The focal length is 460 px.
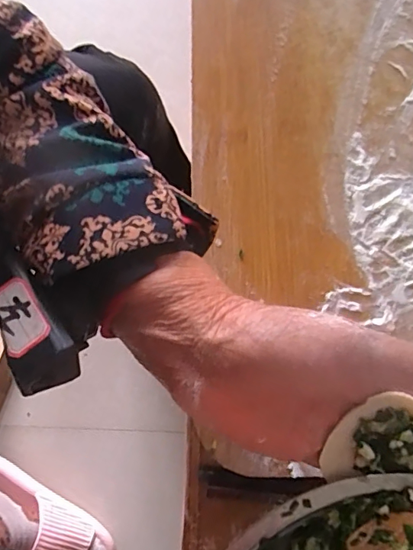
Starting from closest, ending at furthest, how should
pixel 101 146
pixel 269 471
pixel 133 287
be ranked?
pixel 133 287 → pixel 101 146 → pixel 269 471

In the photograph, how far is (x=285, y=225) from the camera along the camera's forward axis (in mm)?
311

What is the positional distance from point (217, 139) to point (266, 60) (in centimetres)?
7.1

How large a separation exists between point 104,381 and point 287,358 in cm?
60.5

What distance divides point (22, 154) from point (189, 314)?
4.50 inches

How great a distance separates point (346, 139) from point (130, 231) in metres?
0.187

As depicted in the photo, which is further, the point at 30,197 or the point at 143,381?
the point at 143,381

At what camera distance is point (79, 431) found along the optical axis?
74.0 centimetres

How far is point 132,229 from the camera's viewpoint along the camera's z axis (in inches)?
8.29

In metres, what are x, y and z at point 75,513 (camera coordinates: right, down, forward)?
(-0.190, 0.344, 0.689)

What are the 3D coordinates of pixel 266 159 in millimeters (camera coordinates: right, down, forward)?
(42, -83, 319)

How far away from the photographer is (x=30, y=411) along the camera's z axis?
2.447ft

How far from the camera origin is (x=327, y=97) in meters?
0.323

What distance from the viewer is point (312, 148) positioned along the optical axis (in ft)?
1.038

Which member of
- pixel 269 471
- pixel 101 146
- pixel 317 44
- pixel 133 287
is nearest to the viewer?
pixel 133 287

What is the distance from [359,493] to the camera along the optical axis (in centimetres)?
23.7

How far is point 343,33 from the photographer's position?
33.0 cm

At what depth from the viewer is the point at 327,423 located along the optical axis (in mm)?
235

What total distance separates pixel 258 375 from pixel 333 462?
3.35 inches

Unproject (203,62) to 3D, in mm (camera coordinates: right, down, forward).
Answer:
(-2, -160, 332)

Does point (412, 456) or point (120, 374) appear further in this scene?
point (120, 374)

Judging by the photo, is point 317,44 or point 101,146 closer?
point 101,146

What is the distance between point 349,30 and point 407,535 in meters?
0.326
